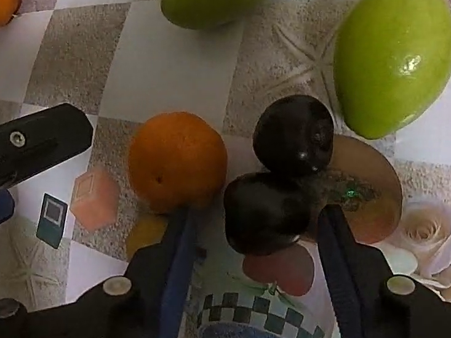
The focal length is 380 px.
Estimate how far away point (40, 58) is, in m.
0.200
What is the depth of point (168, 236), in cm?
10.1
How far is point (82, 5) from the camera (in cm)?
19.8
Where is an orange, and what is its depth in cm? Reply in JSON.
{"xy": [176, 161], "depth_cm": 12.1}
